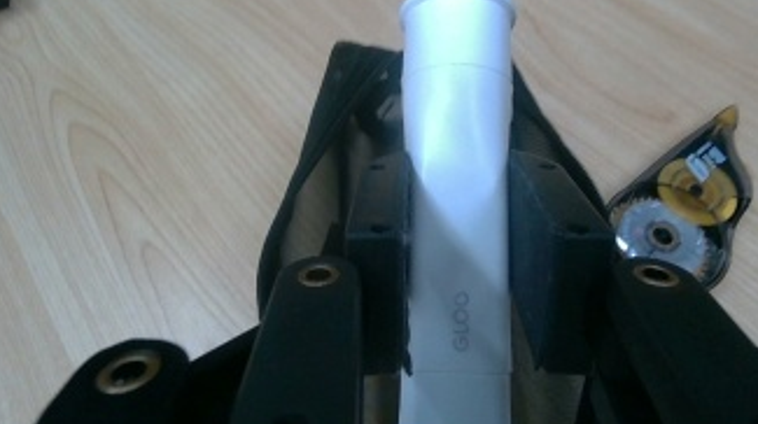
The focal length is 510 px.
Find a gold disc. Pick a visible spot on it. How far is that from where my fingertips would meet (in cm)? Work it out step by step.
Where the fingertips would meet: at (447, 213), depth ≈ 11.2 cm
Gold disc: at (700, 201), depth ≈ 20.4 cm
Forward = object depth - fingertip depth = 20.4 - 11.2 = 9.2 cm
Right of the fingertips ≈ 11.0 cm
Down from the fingertips ≈ 0.2 cm
Total distance = √(forward² + right² + down²) = √(9.2² + 11.0² + 0.2²) = 14.3 cm
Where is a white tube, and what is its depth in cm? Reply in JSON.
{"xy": [458, 15], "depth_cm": 11.0}
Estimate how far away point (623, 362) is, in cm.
6.8
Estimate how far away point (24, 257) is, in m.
0.228
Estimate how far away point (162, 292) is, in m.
0.216
